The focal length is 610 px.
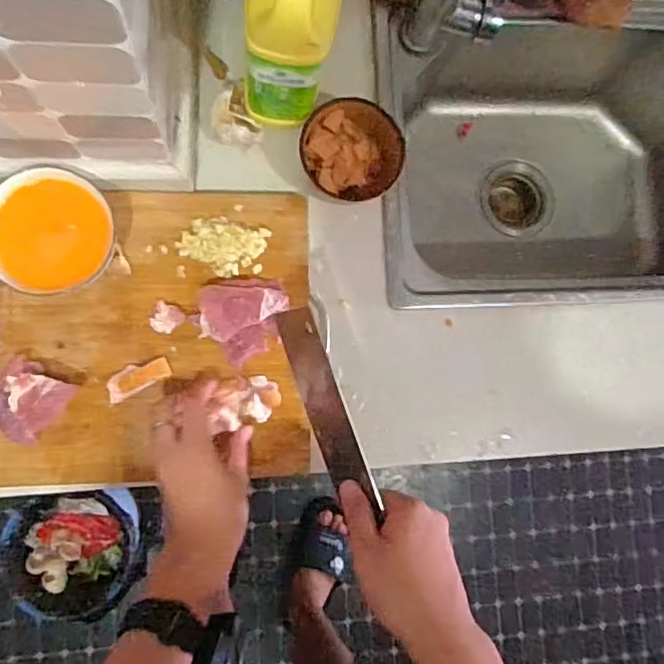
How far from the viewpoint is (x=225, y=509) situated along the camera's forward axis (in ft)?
1.631

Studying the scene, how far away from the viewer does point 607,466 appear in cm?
77.6

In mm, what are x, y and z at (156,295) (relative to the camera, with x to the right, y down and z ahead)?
(-172, -36, 585)

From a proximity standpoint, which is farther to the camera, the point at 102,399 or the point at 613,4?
the point at 613,4

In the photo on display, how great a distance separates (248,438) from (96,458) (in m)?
0.145

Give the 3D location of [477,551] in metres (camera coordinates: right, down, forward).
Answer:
(0.178, 0.270, 0.761)

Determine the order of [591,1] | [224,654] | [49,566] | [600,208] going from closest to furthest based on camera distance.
[224,654] → [591,1] → [600,208] → [49,566]

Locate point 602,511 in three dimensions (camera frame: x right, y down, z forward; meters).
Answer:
(0.339, 0.226, 0.778)

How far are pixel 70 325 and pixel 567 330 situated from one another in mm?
517

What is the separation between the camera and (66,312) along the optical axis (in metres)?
0.570

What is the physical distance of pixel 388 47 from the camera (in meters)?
0.657

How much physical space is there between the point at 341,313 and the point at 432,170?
0.343 m

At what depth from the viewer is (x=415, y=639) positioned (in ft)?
1.360

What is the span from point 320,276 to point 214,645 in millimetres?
344

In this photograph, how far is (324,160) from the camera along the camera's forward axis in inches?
23.56

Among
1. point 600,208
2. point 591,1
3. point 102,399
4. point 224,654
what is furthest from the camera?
point 600,208

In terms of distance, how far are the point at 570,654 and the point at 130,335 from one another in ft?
4.386

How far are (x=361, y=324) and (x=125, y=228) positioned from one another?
0.255 metres

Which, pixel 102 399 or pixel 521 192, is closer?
pixel 102 399

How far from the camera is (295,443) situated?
604 mm

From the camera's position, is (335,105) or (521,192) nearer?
(335,105)

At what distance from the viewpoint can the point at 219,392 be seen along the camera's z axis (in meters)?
0.576

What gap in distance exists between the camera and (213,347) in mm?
589
